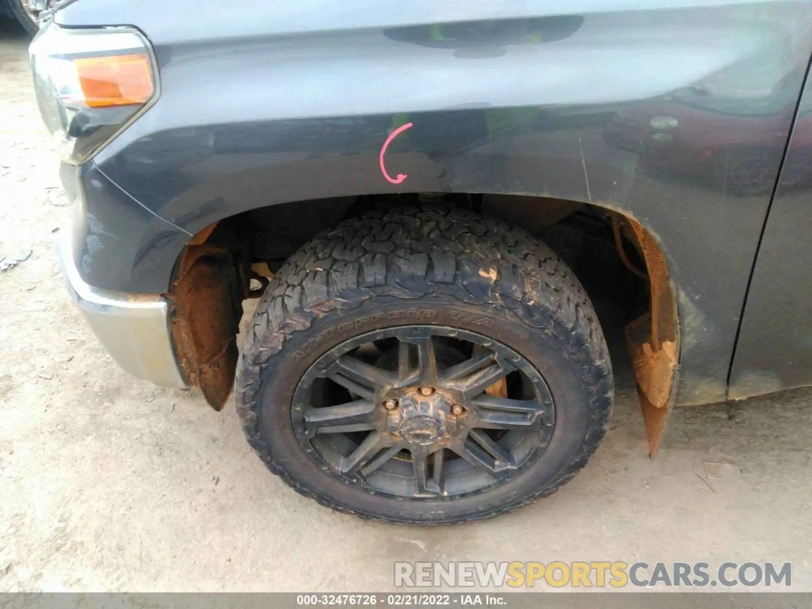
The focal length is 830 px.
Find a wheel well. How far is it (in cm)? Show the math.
Pixel: (551, 221)
Endpoints: (198, 233), (673, 302)
Size in the image = √((673 − 198)² + (302 − 233)²) = 480 px
Real size ≈ 114.1 cm
Depth = focal length × real size ÷ size in the image = 830 × 114.1 ÷ 480 = 197.3 cm
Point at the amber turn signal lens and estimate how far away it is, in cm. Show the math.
Pixel: (115, 80)
Endpoints: (79, 80), (152, 80)
Size in the image = 152 − 79 = 73 px
Real size ≈ 13.3 cm
Depth = focal length × real size ÷ size in the image = 830 × 13.3 ÷ 73 = 151.2 cm
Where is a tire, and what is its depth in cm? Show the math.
Pixel: (441, 301)
Endpoints: (246, 344), (607, 356)
Size in the image = √((607 − 246)² + (356 − 344)²) = 361 px
Real size ≈ 75.8 cm
Depth = focal length × real size ÷ size in the image = 830 × 75.8 ÷ 361 = 174.3 cm
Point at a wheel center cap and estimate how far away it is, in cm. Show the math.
Pixel: (421, 418)
Endpoints: (389, 421), (447, 416)
Size in the image = √((447 − 389)² + (421 − 416)²) = 58 px
Real size ≈ 13.2 cm
Depth = focal length × real size ÷ size in the image = 830 × 13.2 ÷ 58 = 188.9 cm
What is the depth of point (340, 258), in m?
1.711
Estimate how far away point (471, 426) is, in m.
1.897
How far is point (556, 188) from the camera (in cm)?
152.9
